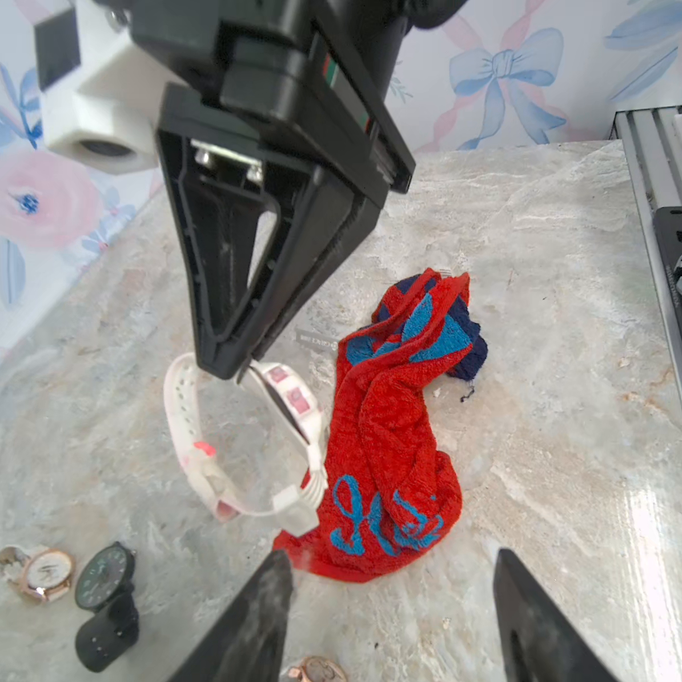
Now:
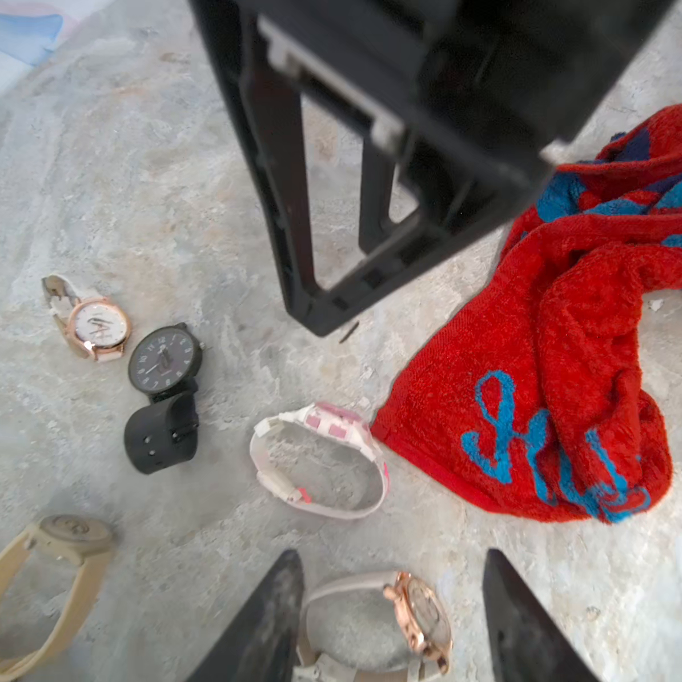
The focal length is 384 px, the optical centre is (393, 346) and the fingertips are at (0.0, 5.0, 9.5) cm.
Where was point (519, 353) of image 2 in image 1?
[357, 458]
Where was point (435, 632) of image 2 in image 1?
out of view
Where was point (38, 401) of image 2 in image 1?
out of view
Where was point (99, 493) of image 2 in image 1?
out of view
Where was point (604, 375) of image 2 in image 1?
[407, 452]
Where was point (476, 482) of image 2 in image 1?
[346, 563]
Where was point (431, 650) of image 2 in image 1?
out of view
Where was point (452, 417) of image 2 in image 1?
[323, 523]
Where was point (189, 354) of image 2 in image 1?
[123, 563]
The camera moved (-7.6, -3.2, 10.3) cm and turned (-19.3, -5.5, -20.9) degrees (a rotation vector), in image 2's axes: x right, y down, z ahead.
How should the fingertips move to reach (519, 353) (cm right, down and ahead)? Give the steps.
Same point in image 1: (357, 458)
Lens distortion: small
With the camera's turn undone = (357, 458) rotated by (19.3, 5.5, 20.9) degrees = (381, 315)
Disparity in x = 381 - 519 = -138 px
Pixels from centre = 381 - 393 = -12 px
Depth = (focal length · move right - pixels from centre · move ahead) / disparity = (384 · (-7.6) - (-12) · 10.3) / (-138) = (-2918.4 - (-123.6)) / (-138) = -2794.8 / (-138) = 20.3 cm
Right of the camera = (x - centre x) · depth / focal length = (519 - 393) · 20.3 / 384 = 6.7 cm
Down from the camera = (y - centre y) · depth / focal length = (353 - 346) · 20.3 / 384 = 0.4 cm
Offset = (right, down, depth) - fingertips = (6.7, 0.4, 20.3) - (0.0, 5.0, 9.5) = (6.7, -4.6, 10.8) cm
If I closed now, would that point be between the fingertips? no
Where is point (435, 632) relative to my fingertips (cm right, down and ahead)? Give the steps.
Same point in image 1: out of view, so can't triangulate
Estimated depth ≈ 15.8 cm
Right of the camera ≈ 1.8 cm
Down from the camera ≈ 11.0 cm
Offset = (right, down, depth) - fingertips = (1.8, 11.0, 15.8) - (0.0, 5.0, 9.5) = (1.8, 6.0, 6.3) cm
If I closed now, would that point be between the fingertips? no
